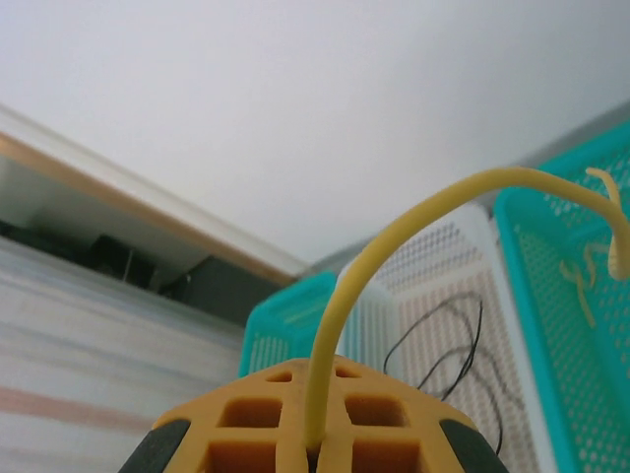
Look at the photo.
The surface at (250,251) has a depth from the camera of 84.0 cm.
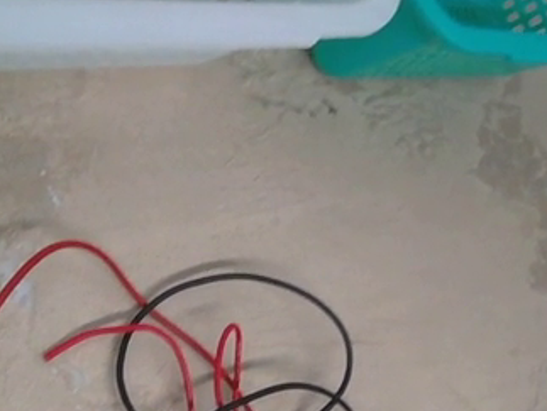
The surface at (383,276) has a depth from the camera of 38.8 cm.
